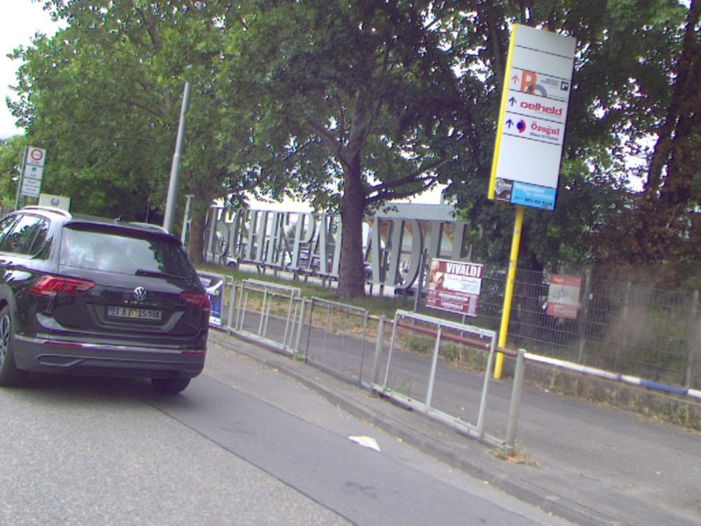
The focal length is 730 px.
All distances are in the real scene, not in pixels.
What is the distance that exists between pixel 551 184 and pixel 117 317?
705 cm

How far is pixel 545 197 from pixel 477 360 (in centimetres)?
275

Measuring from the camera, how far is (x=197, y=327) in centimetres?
658

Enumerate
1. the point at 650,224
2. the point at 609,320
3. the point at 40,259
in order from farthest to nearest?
the point at 650,224, the point at 609,320, the point at 40,259

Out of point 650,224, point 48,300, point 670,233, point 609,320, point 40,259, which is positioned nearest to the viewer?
point 48,300

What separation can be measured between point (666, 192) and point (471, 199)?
3241mm

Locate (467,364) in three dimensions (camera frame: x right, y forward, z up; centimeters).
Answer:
(191, 1192, -158)

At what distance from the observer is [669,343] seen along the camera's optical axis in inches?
380

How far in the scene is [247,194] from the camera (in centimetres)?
2997

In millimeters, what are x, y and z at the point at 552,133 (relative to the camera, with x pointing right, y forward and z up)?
(2999, 10799, 1853)

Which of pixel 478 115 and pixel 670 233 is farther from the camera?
pixel 478 115

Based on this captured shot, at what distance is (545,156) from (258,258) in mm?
18761

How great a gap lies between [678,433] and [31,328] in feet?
23.7

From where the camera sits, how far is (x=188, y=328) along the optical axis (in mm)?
6505

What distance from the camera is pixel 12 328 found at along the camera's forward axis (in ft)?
20.4

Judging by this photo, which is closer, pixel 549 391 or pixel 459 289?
pixel 549 391

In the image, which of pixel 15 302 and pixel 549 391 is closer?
pixel 15 302

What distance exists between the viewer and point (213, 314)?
681 centimetres

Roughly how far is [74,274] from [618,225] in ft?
30.4

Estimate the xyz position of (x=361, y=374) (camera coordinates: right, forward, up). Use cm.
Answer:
(13, 908, -134)

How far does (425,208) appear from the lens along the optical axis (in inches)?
2893

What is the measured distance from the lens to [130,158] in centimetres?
3278

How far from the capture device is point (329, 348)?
12.6 metres
